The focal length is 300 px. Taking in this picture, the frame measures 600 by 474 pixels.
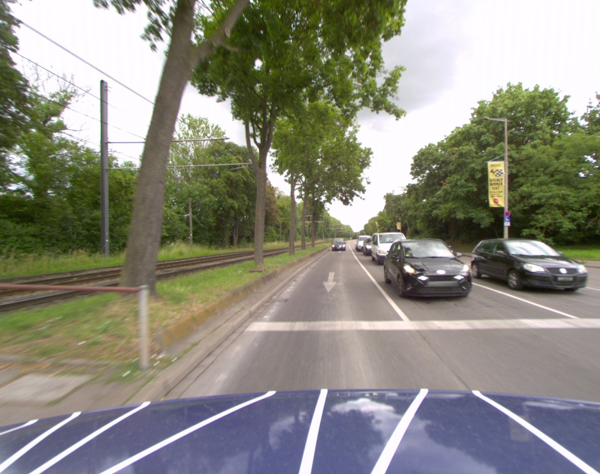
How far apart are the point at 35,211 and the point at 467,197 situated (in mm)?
35094

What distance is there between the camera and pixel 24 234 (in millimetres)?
16986

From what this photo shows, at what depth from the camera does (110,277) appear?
49.5 feet

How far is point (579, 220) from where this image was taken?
19.1m

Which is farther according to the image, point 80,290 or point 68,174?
point 68,174

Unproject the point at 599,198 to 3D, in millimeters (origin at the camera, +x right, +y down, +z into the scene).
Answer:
(20959, -2700, 18924)

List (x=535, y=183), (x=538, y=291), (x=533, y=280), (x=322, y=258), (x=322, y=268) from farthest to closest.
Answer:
(x=535, y=183) → (x=322, y=258) → (x=322, y=268) → (x=538, y=291) → (x=533, y=280)

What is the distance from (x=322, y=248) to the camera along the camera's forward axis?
35.2m

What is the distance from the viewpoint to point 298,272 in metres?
13.4

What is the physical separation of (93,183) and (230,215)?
18.1m

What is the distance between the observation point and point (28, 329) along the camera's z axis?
16.0 ft

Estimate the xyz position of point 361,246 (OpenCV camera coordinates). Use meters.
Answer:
(7.03, 1.12, 32.70)

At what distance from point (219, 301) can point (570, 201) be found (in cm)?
2774

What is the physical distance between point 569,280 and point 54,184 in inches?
956

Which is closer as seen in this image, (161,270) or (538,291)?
(538,291)

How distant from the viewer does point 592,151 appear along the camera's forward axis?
23.4 meters

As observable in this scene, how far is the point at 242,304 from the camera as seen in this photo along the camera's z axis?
23.0ft

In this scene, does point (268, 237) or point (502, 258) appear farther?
point (268, 237)

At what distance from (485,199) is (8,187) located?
3206 cm

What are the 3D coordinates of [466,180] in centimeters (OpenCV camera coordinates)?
(1531, -517, 2586)

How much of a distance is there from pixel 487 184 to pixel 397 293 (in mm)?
22952

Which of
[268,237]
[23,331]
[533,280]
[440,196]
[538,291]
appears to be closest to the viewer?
[23,331]

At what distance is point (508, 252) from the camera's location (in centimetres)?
1002
